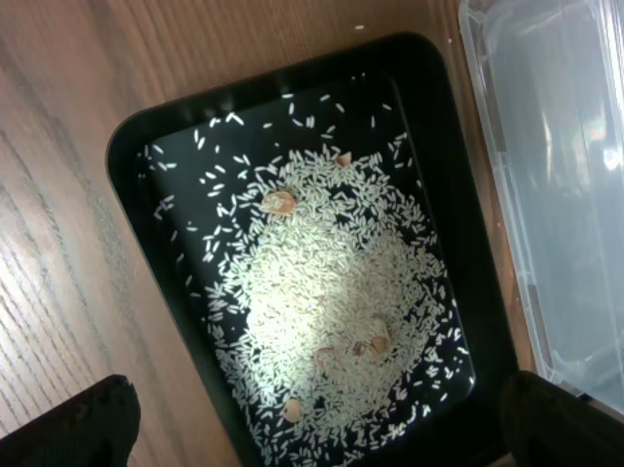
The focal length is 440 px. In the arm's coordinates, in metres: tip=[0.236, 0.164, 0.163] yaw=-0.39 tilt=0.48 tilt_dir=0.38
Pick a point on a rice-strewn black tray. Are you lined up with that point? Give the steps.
Rice-strewn black tray: pixel (388, 73)
Going straight down, the gripper lands at: (211, 261)
Error right in the image ≈ 0.111 m
Error up in the image ≈ 0.117 m
Image right, in the arm's axes = (cos(yaw), sin(yaw)) = (cos(-0.39), sin(-0.39)) = (0.925, -0.380)
Image up, in the arm's axes = (-sin(yaw), cos(yaw)) = (0.380, 0.925)
Move = error right × image right + error up × image up = 0.111 × (0.925, -0.380) + 0.117 × (0.380, 0.925) = (0.147, 0.066) m
Goal = tip + move = (0.236, 0.164) + (0.147, 0.066) = (0.383, 0.230) m
Length of the move = √(0.147² + 0.066²) = 0.161 m
Lined up (within 0.02 m)? 0.161 ≥ 0.02, so no
